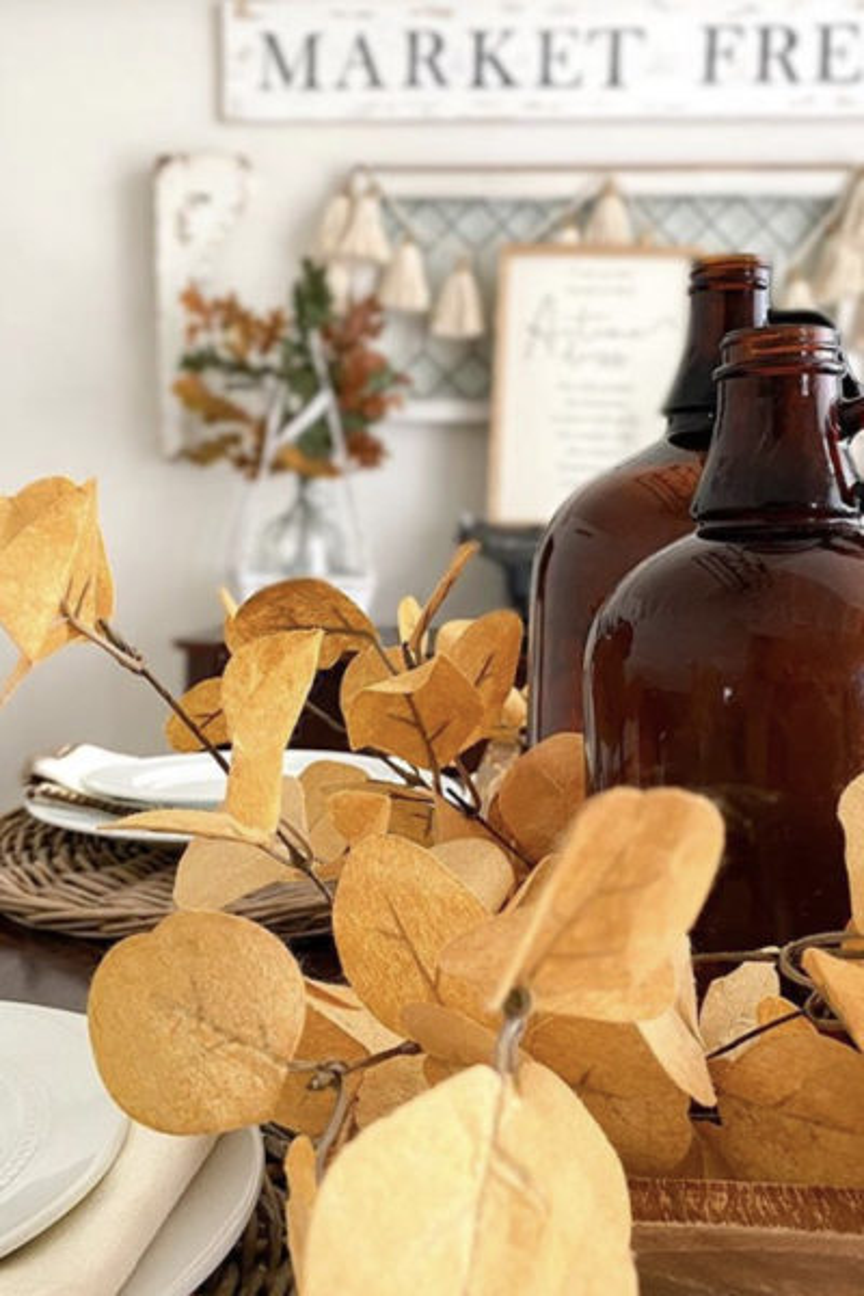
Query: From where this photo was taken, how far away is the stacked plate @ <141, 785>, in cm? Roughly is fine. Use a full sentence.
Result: Seen from the camera, the stacked plate @ <141, 785> lies at a depth of 140 cm.
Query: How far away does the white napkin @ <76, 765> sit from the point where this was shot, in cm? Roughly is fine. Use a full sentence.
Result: By my estimate, the white napkin @ <76, 765> is 142 cm from the camera.
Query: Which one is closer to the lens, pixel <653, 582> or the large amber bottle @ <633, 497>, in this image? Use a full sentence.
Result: Of the large amber bottle @ <633, 497> and pixel <653, 582>, the one nearer the lens is pixel <653, 582>.
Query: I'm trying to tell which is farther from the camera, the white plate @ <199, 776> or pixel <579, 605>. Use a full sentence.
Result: Of the pair the white plate @ <199, 776> and pixel <579, 605>, the one farther out is the white plate @ <199, 776>.
